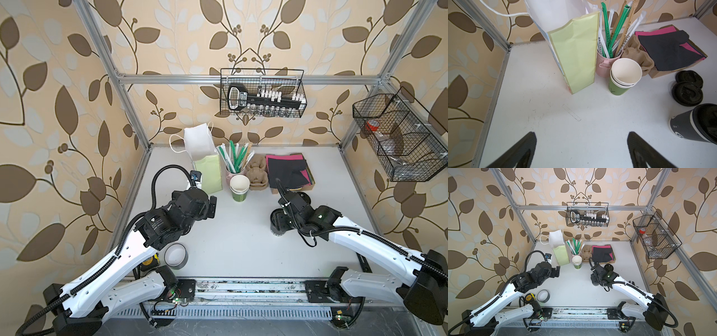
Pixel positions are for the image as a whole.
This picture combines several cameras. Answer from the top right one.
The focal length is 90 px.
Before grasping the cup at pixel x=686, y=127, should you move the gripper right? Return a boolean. true
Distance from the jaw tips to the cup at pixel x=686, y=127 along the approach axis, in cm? 12
